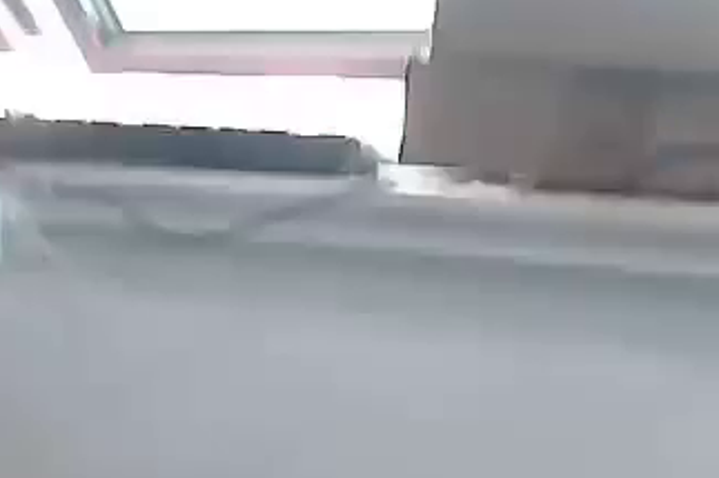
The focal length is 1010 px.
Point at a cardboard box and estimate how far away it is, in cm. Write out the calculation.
Position in the image: (497, 118)
Edge pixels: (633, 192), (640, 76)
Size in pixels = √((640 - 633)² + (192 - 76)²) = 116 px
Real size ≈ 3.8 cm
Distance from the camera = focal length · real size / size in pixels = 1010 · 3.8 / 116 = 33.1 cm
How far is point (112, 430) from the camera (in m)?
0.545
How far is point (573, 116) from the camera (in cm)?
34.1
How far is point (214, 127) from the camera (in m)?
0.386
